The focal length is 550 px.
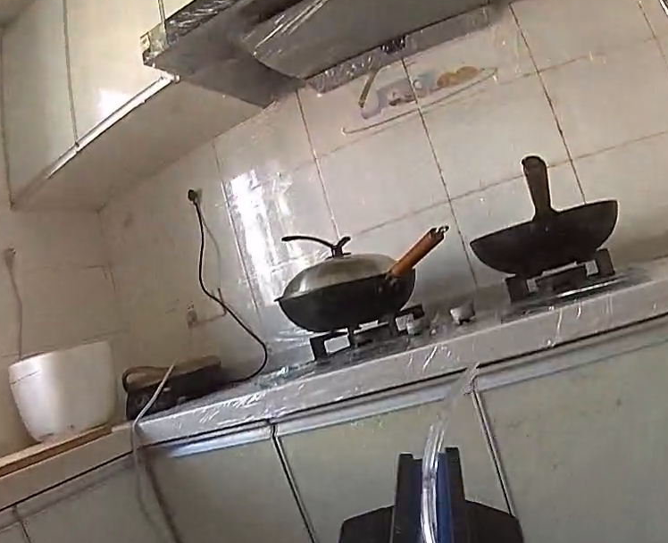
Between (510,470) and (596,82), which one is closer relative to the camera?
(510,470)

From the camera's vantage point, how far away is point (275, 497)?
1.008m

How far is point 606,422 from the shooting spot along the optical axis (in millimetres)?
737

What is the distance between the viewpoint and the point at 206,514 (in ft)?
3.592

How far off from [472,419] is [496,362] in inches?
4.07

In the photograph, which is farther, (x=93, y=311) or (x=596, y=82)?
(x=93, y=311)

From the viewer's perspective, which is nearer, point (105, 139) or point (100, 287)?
point (105, 139)

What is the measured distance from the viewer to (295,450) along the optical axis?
98.1 cm

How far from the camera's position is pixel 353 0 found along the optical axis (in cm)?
118.5

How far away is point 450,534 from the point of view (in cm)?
8.5

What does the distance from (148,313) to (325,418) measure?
1140 millimetres

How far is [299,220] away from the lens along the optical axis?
160.6 centimetres

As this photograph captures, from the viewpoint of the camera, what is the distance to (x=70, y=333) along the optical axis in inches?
67.82

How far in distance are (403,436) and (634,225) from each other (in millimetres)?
797

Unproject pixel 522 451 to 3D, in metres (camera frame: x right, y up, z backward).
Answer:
(0.294, -0.283, -0.798)

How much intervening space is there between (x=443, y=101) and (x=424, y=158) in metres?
0.165

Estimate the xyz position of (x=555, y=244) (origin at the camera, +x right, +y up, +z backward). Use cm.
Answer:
(40.5, 5.5, -95.6)

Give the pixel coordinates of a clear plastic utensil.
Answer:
[454,403]
